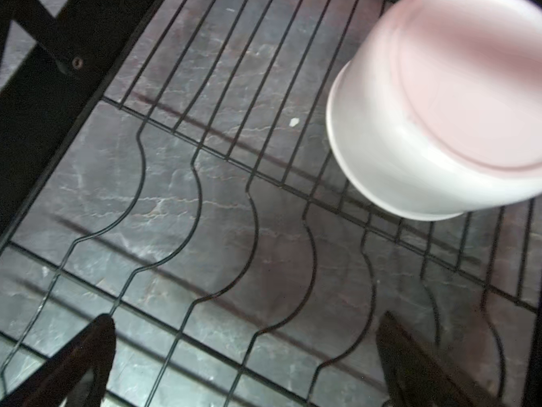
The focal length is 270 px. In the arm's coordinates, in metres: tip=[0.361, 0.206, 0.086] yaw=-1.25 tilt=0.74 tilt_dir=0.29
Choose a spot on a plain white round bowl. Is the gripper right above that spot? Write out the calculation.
Plain white round bowl: at (460, 109)
Going straight down, the gripper lands at: (236, 302)
Gap right in the image ≈ 0.093 m
Gap up in the image ≈ 0.080 m
Image right, in the arm's axes = (cos(yaw), sin(yaw)) = (cos(-1.25), sin(-1.25)) = (0.315, -0.949)
Image up, in the arm's axes = (-sin(yaw), cos(yaw)) = (0.949, 0.315)
Move = gap right × image right + gap up × image up = 0.093 × (0.315, -0.949) + 0.080 × (0.949, 0.315) = (0.105, -0.063) m
Goal = tip + move = (0.361, 0.206) + (0.105, -0.063) = (0.466, 0.143) m
Distance to move = √(0.105² + (-0.063)²) = 0.122 m
Lined up (within 0.02 m)? 0.122 ≥ 0.02, so no
